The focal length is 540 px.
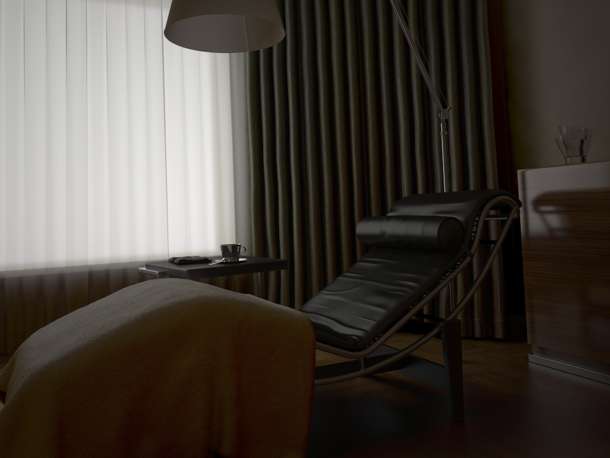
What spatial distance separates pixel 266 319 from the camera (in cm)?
163

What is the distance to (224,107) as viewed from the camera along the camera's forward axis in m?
3.49

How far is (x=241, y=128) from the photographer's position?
353cm

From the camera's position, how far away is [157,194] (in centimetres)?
329

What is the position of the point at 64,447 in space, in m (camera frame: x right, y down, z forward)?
(-0.59, 0.53, 1.39)

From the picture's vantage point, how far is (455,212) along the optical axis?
2085 millimetres

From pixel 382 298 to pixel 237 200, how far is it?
5.67ft

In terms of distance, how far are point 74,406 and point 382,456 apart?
2.92 ft

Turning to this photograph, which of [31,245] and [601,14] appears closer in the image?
[601,14]

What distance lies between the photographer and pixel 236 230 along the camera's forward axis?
11.5ft

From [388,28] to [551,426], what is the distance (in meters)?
2.29

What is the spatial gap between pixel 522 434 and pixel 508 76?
2085mm

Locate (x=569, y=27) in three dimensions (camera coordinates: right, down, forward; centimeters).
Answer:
(137, -104, 274)

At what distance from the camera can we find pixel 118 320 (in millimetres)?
1528

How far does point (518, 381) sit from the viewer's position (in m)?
2.33

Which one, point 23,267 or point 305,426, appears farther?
point 23,267

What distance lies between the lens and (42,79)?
9.87 ft

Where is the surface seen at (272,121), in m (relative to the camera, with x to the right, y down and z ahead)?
(-0.21, -0.69, 3.43)

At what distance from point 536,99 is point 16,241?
2.95 meters

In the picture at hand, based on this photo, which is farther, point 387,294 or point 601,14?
point 601,14

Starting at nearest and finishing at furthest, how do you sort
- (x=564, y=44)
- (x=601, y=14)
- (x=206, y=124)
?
(x=601, y=14) < (x=564, y=44) < (x=206, y=124)

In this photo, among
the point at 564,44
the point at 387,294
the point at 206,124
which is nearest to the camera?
the point at 387,294

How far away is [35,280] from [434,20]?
267 centimetres
